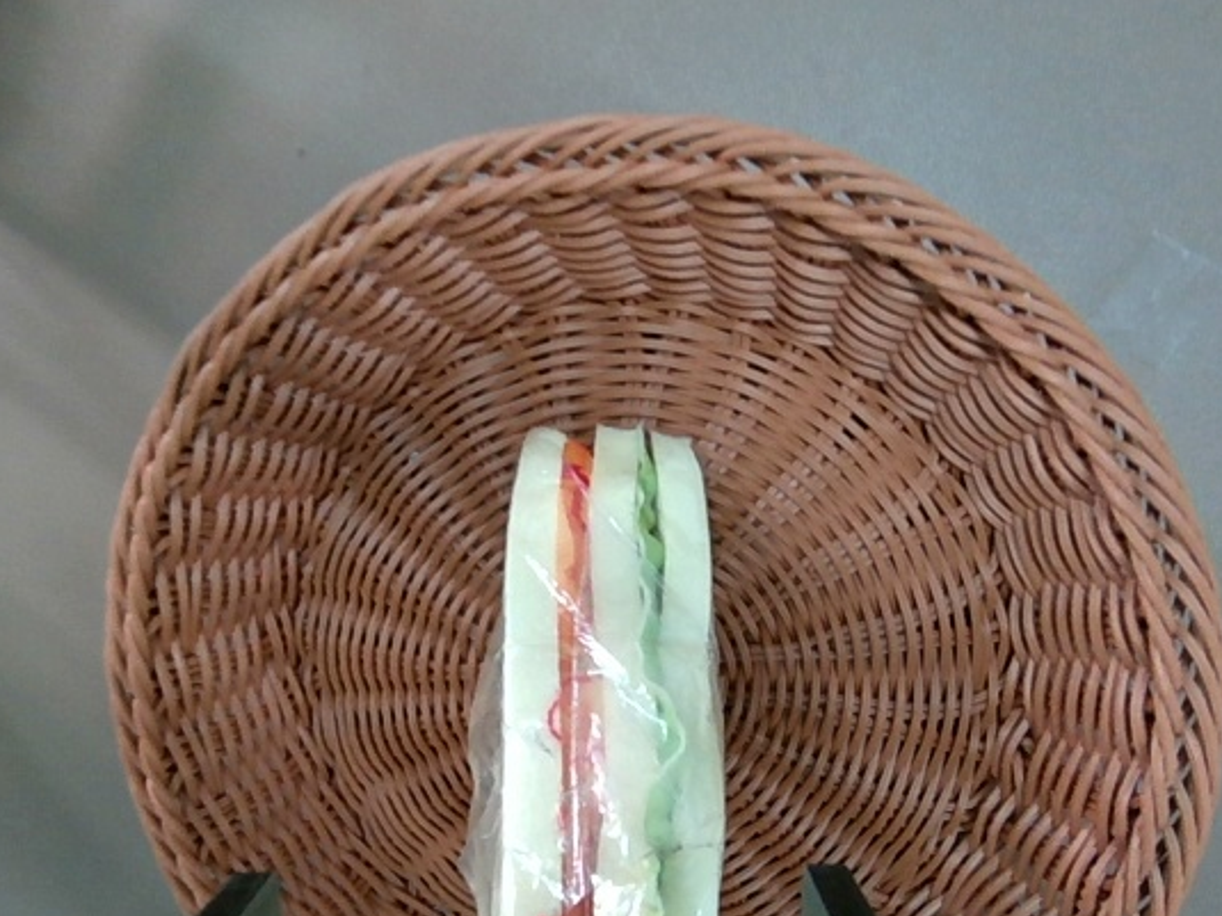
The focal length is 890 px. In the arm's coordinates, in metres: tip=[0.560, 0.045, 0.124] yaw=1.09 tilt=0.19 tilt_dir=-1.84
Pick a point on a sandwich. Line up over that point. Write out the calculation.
Sandwich: pixel (608, 773)
Where the gripper would land: (555, 799)
Error right in the picture ≈ 0.010 m
Error up in the picture ≈ 0.004 m
Picture right, in the arm's axes = (cos(yaw), sin(yaw)) = (cos(1.09), sin(1.09)) = (0.462, 0.887)
Picture up, in the arm's axes = (-sin(yaw), cos(yaw)) = (-0.887, 0.462)
Move = error right · picture right + error up · picture up = 0.010 · (0.462, 0.887) + 0.004 · (-0.887, 0.462) = (0.001, 0.011) m
New position = tip + move = (0.560, 0.045) + (0.001, 0.011) = (0.561, 0.056) m
Length of the move = √(0.001² + 0.011²) = 0.011 m
Already lined up (within 0.02 m)? 0.011 < 0.02, so yes
